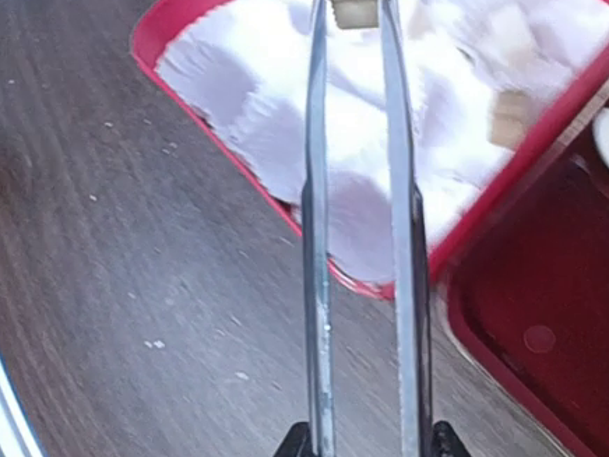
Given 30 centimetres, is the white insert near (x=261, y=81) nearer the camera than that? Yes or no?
yes
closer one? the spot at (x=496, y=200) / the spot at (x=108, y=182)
the spot at (x=496, y=200)
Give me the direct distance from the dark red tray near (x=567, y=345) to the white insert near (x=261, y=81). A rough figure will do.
approximately 19 centimetres
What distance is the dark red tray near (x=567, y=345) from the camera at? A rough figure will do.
approximately 18 centimetres
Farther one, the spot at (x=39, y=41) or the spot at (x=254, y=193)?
the spot at (x=39, y=41)
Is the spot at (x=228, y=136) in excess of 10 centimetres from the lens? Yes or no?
yes
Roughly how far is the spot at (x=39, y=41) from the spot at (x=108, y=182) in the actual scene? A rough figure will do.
approximately 18 centimetres
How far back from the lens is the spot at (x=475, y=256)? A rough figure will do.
approximately 19 centimetres
